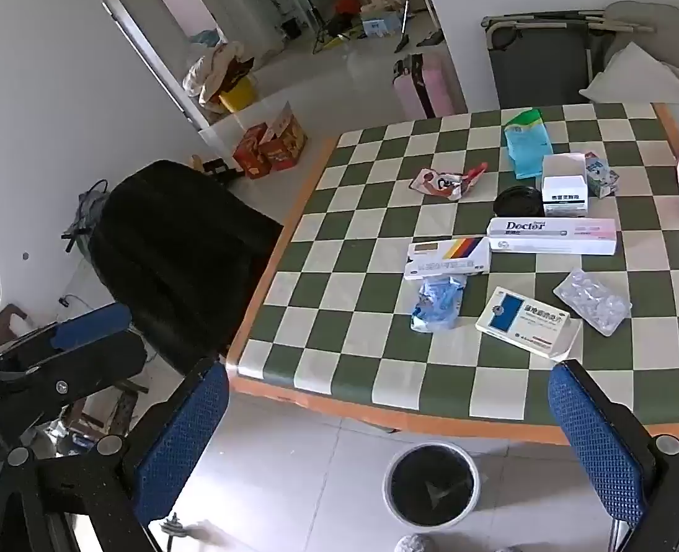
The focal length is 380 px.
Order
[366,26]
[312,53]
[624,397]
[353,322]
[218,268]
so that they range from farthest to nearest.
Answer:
1. [312,53]
2. [366,26]
3. [218,268]
4. [353,322]
5. [624,397]

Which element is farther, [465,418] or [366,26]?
[366,26]

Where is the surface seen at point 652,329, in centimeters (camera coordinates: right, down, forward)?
(44.3, 8.7, 40.9)

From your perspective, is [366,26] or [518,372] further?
[366,26]

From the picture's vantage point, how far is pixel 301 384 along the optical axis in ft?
2.14

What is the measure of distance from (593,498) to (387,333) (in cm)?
88.9

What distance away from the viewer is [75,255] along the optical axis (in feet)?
6.27

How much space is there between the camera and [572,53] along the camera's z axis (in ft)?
3.17

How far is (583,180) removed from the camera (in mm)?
519

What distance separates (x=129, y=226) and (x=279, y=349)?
712mm

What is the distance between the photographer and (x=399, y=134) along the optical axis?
91.3 cm

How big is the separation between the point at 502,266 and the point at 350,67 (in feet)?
9.78

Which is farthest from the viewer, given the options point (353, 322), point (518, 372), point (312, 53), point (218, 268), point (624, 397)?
point (312, 53)

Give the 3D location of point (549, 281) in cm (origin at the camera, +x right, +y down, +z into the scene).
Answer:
(32.7, 1.2, 53.4)

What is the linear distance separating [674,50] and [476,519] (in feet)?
5.40

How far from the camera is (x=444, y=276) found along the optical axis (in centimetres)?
62.1

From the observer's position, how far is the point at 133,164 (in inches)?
90.94

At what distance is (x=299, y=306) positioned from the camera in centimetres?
74.8

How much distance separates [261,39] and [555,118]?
4.23 meters

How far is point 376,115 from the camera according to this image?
2317 millimetres

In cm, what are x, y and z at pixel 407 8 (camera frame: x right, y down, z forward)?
(54.1, -239.2, 277.4)

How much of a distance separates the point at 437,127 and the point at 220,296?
0.82 metres

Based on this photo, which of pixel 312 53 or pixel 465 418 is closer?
pixel 465 418
